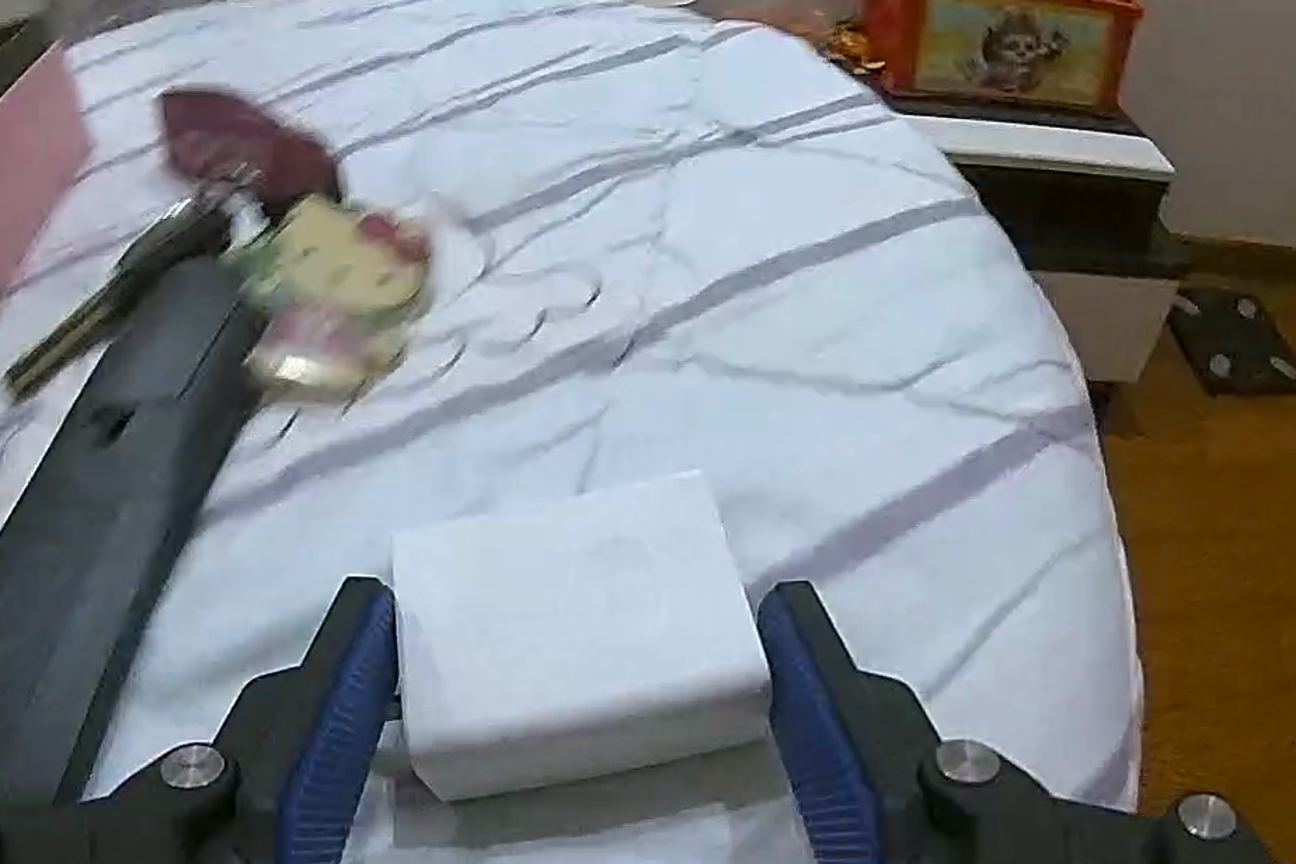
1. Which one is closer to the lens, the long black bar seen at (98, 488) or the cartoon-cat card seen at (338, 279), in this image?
long black bar
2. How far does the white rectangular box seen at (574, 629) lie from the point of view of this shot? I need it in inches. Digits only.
4.3
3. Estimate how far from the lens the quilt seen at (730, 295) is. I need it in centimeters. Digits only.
18.9
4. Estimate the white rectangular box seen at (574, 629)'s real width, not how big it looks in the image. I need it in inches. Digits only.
1.8
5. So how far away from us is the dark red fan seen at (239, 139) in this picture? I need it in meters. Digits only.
0.237
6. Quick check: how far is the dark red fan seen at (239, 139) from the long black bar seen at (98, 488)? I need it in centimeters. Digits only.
12.9
